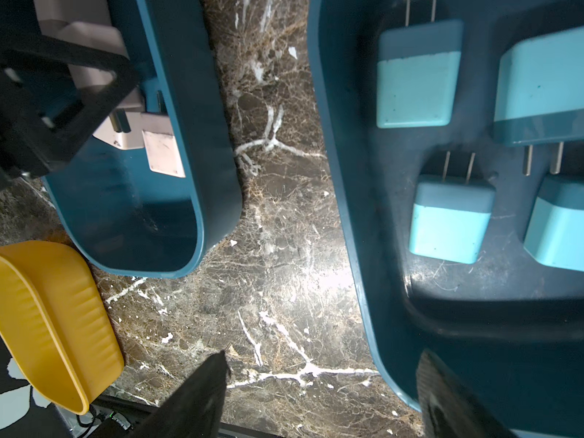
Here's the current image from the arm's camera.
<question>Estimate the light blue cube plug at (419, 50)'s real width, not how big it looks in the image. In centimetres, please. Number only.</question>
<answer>4.1</answer>
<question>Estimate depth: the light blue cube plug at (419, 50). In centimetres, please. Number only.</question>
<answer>12.8</answer>
